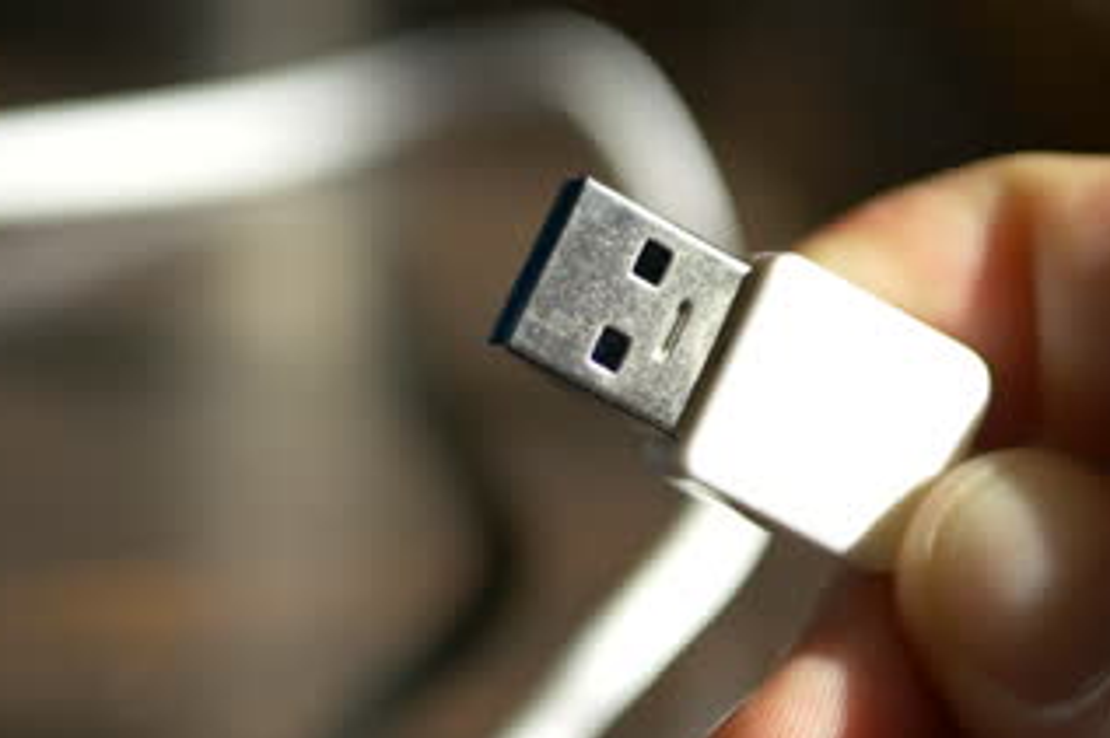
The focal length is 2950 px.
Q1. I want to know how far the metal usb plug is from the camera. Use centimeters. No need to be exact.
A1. 19

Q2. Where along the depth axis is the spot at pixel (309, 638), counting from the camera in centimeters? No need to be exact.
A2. 27

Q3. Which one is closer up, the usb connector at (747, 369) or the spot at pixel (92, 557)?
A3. usb connector at (747, 369)

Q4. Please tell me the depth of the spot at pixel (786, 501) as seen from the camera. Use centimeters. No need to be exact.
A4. 19

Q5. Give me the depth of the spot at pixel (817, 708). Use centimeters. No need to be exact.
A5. 21

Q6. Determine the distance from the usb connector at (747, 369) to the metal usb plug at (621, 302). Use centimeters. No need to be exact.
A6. 1

